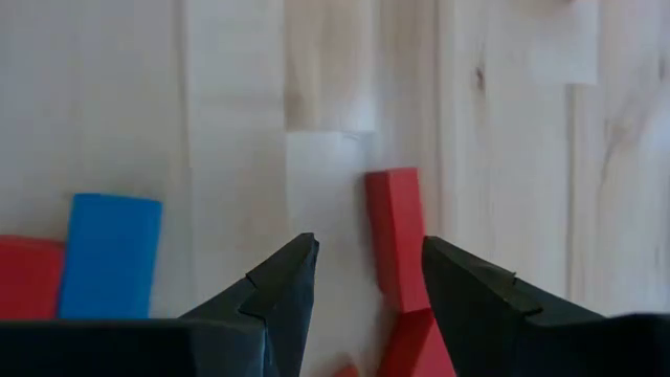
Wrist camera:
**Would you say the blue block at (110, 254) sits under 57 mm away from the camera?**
no

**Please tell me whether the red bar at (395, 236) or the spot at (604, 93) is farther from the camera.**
The spot at (604, 93) is more distant.

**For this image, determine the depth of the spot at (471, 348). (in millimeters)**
I'd estimate 76 mm.

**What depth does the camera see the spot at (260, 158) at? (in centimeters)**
The camera is 16.0 cm from the spot at (260, 158).

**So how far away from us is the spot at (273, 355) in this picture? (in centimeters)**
The spot at (273, 355) sits about 6.3 cm away.

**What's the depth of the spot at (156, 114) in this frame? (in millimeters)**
152 mm, roughly.

